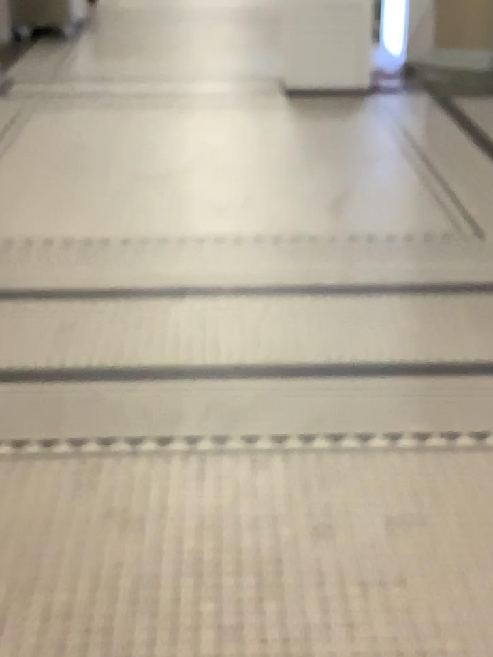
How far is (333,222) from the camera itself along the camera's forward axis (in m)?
4.74

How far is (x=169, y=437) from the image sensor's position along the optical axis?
9.89 feet

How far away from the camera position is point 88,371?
3407mm

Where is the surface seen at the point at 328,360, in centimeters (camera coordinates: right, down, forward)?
(26, 10, 347)

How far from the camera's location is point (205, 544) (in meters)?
2.54

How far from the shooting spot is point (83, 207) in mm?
4940

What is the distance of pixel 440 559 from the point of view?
2471 millimetres

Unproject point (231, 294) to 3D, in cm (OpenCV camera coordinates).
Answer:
(-6, -12, 401)

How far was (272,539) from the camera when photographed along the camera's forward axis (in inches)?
101

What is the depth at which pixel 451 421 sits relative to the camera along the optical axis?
10.1ft

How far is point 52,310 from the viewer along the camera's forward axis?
3.88 m
